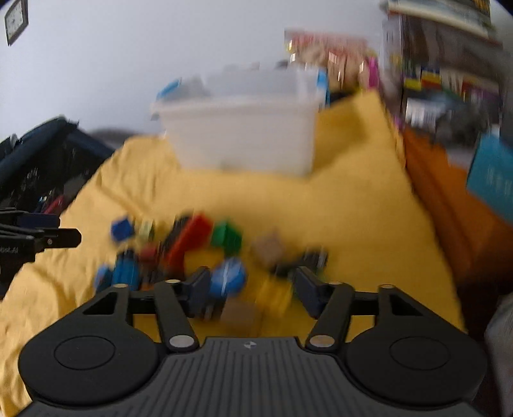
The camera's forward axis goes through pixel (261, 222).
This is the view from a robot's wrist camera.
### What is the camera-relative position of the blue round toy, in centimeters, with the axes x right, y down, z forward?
(-2.4, 5.6, 21.5)

